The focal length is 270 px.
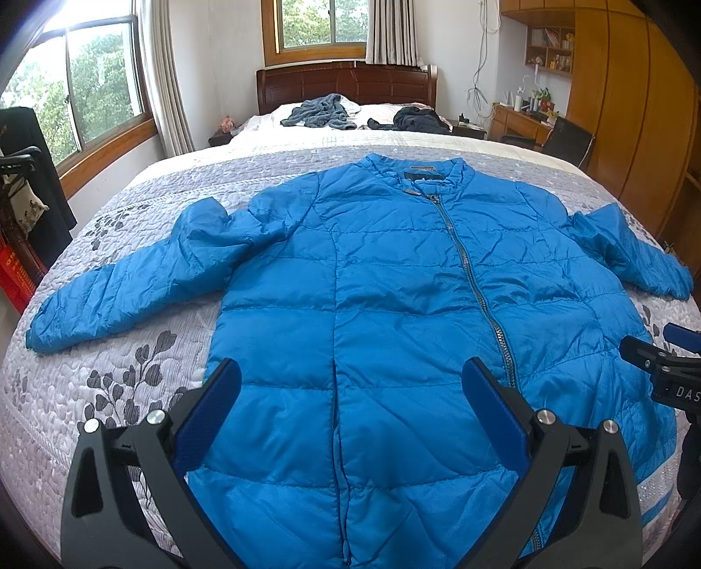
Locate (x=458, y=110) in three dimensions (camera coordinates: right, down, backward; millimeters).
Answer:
(1163, -1950, -2304)

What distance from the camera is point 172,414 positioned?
2.50 inches

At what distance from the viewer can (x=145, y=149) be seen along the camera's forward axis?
3.976 ft

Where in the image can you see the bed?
(110,394)

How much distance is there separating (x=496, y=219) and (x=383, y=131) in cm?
48.5

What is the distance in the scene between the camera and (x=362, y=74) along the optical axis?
6.560 ft

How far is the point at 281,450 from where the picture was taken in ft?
0.44

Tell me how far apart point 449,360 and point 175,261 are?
25.9 cm

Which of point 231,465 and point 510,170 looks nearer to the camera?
point 231,465

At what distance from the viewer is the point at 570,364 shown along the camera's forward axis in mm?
158

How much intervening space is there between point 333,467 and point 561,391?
171mm

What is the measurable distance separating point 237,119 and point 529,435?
306.7 centimetres

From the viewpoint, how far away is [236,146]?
0.60 m

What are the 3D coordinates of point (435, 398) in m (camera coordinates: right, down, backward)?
(0.053, 0.070, -0.156)

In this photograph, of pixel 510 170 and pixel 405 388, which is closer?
pixel 405 388

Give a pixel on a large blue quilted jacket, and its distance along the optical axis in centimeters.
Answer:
[394, 298], 21.6 centimeters

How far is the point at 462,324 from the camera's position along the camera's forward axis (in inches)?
7.73

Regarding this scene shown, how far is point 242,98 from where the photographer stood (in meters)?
2.07

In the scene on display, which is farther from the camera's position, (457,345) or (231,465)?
(457,345)
